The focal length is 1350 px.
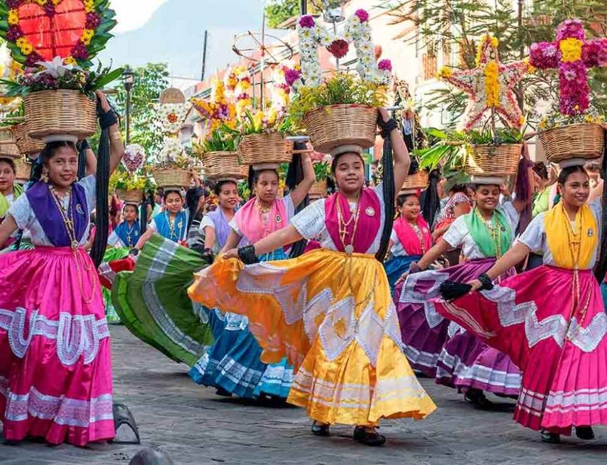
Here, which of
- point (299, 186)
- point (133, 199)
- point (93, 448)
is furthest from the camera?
point (133, 199)

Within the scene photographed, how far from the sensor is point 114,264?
12422mm

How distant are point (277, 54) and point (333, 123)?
103 ft

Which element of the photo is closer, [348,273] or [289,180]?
[348,273]

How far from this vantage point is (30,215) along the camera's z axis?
8.15m

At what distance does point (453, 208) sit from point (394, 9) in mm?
6060

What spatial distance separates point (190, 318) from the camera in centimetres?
1168

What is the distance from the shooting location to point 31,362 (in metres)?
7.95

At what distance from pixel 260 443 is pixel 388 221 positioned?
163 centimetres

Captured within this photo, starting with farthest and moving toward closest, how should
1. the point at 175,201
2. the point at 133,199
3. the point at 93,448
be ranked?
the point at 133,199 → the point at 175,201 → the point at 93,448

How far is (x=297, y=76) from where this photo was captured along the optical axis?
9.89 metres

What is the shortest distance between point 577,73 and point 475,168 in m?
1.44

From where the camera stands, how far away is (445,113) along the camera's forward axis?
26094mm

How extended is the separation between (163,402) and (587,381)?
3.39 metres

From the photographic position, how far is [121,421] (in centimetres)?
806

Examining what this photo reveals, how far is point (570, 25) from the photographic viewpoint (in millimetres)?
8961

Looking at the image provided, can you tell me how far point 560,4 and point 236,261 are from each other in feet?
37.6

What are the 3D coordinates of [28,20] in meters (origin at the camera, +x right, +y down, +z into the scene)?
(-1.67, -1.29, 8.18)

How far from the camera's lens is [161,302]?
11.5m

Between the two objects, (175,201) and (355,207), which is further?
(175,201)

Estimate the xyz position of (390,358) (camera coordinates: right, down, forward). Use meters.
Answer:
(0.53, 0.77, 8.21)

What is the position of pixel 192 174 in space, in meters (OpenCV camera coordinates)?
(-1.27, -0.66, 15.42)
